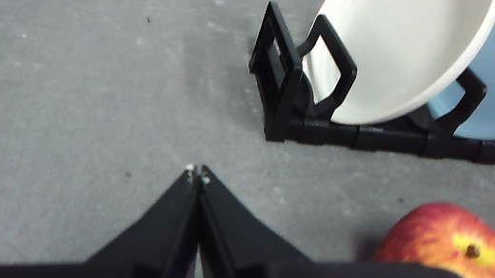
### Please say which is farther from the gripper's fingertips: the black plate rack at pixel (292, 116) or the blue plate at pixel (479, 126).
The blue plate.

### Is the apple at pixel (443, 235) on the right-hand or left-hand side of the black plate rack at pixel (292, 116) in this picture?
Right.

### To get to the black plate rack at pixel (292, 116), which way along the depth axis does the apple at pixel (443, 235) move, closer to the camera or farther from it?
Farther.

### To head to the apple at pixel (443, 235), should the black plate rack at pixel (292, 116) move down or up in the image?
Down.

